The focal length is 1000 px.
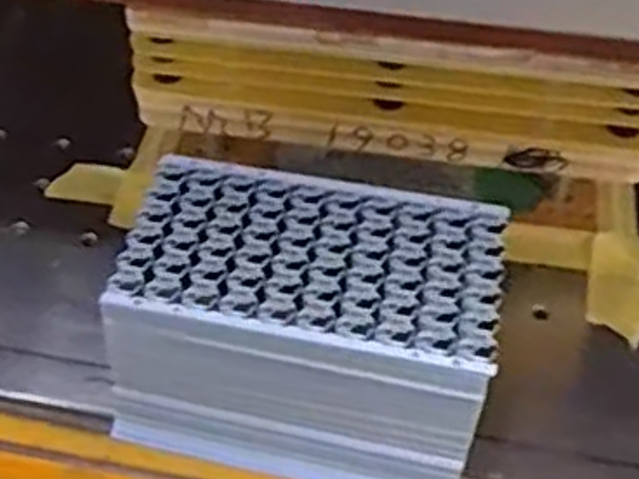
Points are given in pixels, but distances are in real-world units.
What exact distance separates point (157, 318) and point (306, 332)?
0.148 ft

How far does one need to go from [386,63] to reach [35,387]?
174 mm

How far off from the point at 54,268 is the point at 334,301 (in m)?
0.147

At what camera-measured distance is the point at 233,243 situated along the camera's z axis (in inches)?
12.28

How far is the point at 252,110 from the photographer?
15.06 inches

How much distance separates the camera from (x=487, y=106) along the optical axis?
37.5 centimetres

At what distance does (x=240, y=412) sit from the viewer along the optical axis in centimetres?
32.6

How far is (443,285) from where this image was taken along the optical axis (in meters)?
0.305

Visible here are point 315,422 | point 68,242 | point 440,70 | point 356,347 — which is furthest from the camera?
point 68,242

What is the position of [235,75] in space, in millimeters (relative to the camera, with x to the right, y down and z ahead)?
(-32, -62, 376)

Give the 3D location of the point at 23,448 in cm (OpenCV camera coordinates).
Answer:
(-10.3, 7.2, 34.4)

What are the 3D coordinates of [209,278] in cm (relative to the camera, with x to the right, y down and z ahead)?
(-3.3, 1.2, 30.2)

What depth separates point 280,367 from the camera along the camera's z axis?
30.3 centimetres

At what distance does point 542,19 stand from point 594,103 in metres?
0.095

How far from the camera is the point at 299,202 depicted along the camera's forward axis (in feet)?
1.064

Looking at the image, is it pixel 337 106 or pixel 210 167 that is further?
pixel 337 106

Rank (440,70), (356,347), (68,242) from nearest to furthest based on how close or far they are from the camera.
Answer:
(356,347)
(440,70)
(68,242)

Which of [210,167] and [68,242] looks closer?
[210,167]

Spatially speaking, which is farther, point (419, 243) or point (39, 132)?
point (39, 132)

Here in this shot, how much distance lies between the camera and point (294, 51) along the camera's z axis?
356 mm

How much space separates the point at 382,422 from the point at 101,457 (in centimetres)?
10.1

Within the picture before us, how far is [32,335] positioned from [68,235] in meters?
0.053

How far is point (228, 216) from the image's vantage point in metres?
0.319
